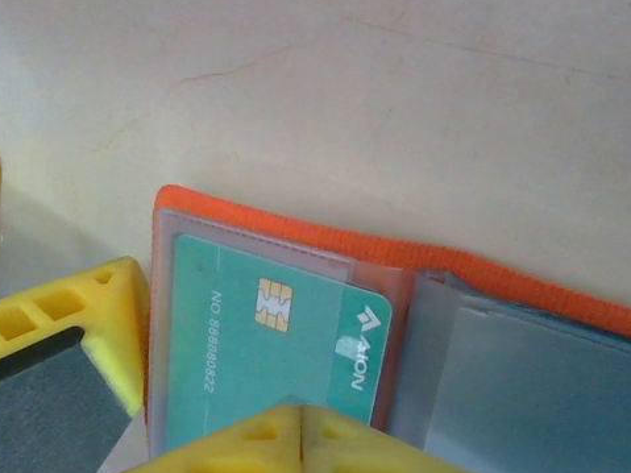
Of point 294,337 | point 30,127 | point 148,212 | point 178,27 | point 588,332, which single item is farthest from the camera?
point 30,127

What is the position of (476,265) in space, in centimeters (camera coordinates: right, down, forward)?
(3.1, 0.6, 10.0)

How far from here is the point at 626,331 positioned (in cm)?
8.6

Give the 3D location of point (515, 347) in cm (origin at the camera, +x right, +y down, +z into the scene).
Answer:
(3.5, 1.9, 9.1)

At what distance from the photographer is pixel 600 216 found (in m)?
0.09

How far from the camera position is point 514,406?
93 millimetres

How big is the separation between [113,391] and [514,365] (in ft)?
0.30

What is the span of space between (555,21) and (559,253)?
0.04m

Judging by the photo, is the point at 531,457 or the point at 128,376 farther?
the point at 128,376

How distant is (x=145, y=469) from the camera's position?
6.8 cm

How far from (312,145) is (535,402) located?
6.8cm

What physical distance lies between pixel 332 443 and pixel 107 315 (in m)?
0.07

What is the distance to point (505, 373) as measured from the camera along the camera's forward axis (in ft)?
0.30

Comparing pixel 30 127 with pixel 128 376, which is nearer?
pixel 128 376

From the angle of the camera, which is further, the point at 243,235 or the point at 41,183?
the point at 41,183

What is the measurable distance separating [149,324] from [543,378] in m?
0.10

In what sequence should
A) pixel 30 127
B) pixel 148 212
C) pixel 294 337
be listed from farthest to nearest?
pixel 30 127 → pixel 148 212 → pixel 294 337

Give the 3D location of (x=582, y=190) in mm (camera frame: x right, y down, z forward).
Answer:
(46, -8, 90)

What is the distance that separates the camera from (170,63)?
0.450ft

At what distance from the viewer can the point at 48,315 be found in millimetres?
123

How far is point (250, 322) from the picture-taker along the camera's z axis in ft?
0.38

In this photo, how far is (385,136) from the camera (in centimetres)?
10.8
